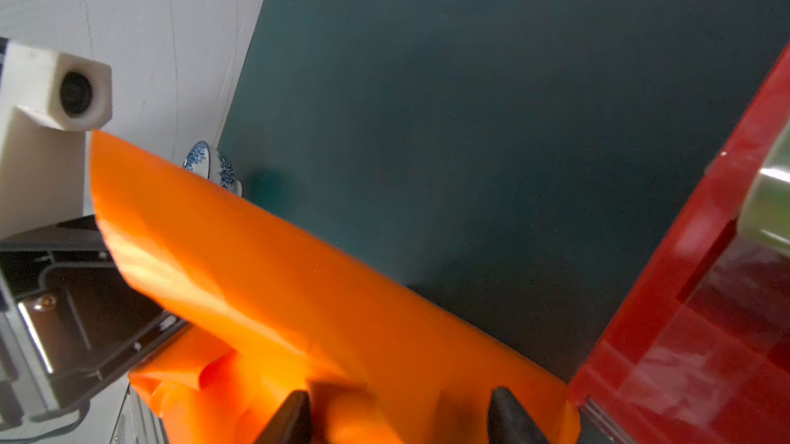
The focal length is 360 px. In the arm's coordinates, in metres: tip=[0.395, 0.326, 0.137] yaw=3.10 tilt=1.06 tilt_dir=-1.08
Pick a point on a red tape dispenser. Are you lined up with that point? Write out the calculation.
Red tape dispenser: pixel (755, 283)
Spot straight below the gripper: (392, 408)
Error right in the picture ≈ 0.079 m
Error up in the picture ≈ 0.028 m
Picture right, in the arm's axes = (cos(yaw), sin(yaw)) = (cos(3.10), sin(3.10)) = (-0.999, 0.042)
Picture up, in the arm's axes = (-sin(yaw), cos(yaw)) = (-0.042, -0.999)
Move = error right × picture right + error up × picture up = 0.079 × (-0.999, 0.042) + 0.028 × (-0.042, -0.999) = (-0.080, -0.025) m
Goal = tip + move = (0.395, 0.326) + (-0.080, -0.025) = (0.315, 0.301) m
Length of the move = √((-0.080)² + (-0.025)²) = 0.084 m
Lined up (within 0.02 m)? 0.084 ≥ 0.02, so no
